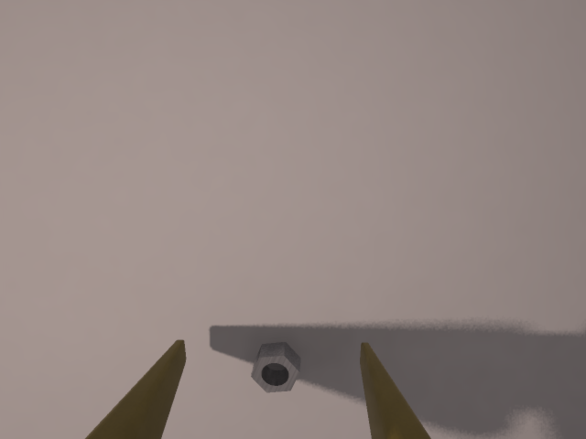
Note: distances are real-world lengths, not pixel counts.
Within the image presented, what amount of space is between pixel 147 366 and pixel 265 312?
55 mm

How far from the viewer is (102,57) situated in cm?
13.4

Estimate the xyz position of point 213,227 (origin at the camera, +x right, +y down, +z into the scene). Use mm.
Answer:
(-28, 3, 151)

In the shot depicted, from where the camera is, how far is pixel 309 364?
16.8 cm

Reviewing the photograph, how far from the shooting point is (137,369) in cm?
17.4

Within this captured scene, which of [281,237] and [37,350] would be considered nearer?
[281,237]

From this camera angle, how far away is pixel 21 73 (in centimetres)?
13.7

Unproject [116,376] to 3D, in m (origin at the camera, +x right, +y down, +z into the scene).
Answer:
(-0.072, 0.064, 0.176)

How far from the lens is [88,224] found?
153 millimetres

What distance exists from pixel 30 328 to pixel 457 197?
0.17 metres

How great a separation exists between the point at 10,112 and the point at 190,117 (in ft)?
0.20

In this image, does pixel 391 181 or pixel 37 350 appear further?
pixel 37 350

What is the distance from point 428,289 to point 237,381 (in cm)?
8.3

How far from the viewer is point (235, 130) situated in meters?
0.14

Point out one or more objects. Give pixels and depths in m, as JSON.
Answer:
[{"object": "nut", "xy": [272, 376], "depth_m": 0.166}]

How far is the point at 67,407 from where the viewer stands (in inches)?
7.22

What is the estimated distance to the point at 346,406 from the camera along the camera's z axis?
174 millimetres
